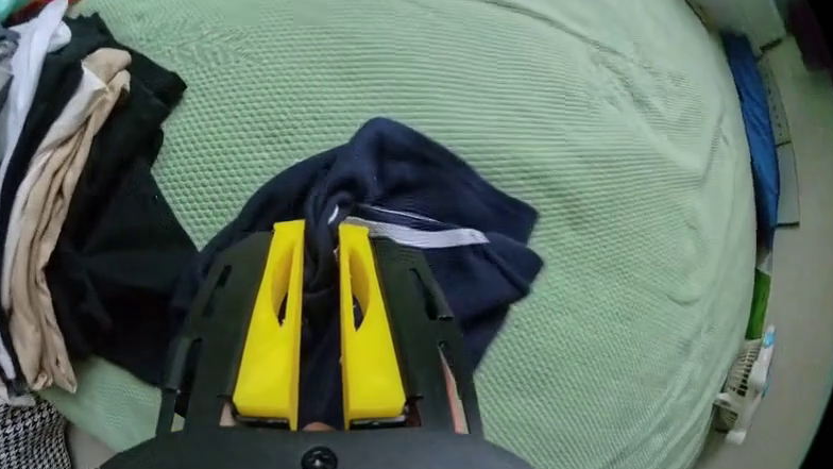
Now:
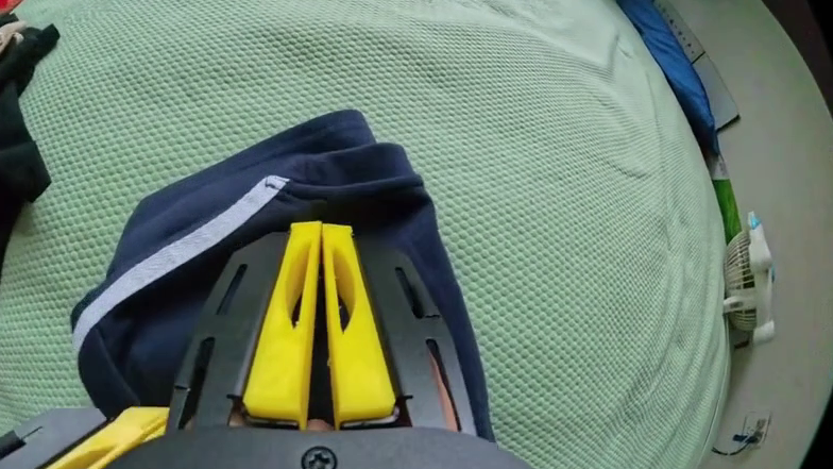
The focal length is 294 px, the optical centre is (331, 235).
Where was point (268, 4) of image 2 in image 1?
[448, 102]
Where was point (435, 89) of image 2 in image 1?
[573, 233]
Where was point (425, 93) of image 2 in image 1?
[565, 238]
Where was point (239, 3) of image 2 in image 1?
[417, 92]
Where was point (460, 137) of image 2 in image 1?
[577, 283]
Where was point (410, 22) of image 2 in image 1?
[572, 147]
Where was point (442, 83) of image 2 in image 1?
[580, 226]
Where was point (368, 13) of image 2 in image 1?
[539, 130]
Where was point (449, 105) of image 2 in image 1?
[579, 250]
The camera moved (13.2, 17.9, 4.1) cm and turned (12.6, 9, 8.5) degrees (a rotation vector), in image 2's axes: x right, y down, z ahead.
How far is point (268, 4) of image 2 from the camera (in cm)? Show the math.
Same point in image 1: (448, 102)
Lens distortion: too large to triangulate
Depth ≈ 27.6 cm
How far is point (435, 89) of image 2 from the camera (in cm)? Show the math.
Same point in image 1: (573, 233)
Lens distortion: too large to triangulate
Depth ≈ 27.9 cm
